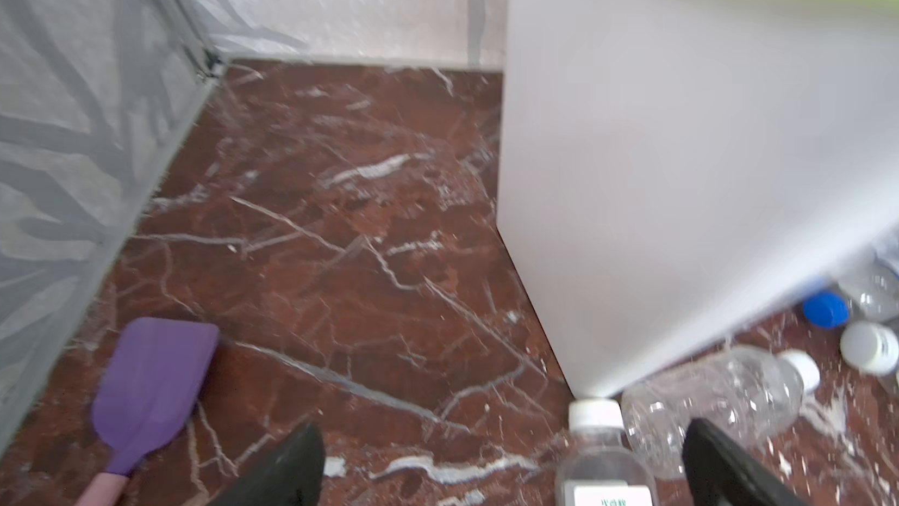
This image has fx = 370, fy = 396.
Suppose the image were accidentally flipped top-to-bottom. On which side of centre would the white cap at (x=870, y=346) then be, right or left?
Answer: Right.
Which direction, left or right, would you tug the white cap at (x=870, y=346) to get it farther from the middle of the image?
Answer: Right.
